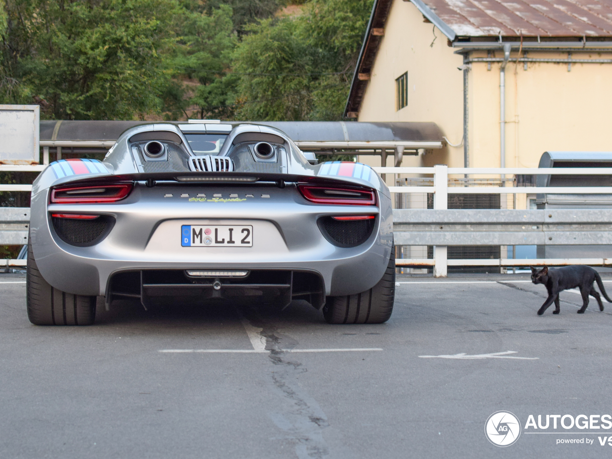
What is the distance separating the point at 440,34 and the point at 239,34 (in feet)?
190

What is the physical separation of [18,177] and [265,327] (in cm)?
2165

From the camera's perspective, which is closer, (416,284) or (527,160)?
(416,284)

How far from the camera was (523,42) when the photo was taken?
17204mm

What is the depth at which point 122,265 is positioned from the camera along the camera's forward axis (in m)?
4.05

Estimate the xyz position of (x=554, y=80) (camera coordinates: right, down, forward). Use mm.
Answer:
(6110, -3665, 17792)

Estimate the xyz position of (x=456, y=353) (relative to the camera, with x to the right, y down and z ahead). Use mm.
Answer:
(842, 693, 4034)

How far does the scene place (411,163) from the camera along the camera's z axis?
2301cm

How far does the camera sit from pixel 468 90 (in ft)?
58.1

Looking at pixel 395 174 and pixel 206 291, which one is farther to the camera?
pixel 395 174

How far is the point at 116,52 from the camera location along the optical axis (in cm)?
2626

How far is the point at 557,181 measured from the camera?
10.4m

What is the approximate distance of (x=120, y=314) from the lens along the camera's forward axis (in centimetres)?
521

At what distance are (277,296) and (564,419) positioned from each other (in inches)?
76.7

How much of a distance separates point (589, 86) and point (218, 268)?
53.2 feet

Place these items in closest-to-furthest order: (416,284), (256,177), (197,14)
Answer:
(256,177) → (416,284) → (197,14)

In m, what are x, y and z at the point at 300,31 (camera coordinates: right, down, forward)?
(-0.33, -11.32, 41.47)

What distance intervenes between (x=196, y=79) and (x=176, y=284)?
223 feet

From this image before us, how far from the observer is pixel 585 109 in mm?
18068

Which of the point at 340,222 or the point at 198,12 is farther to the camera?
the point at 198,12

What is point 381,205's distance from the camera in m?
4.42

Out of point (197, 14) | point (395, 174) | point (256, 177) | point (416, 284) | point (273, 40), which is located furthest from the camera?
point (197, 14)

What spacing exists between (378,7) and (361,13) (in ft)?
48.2
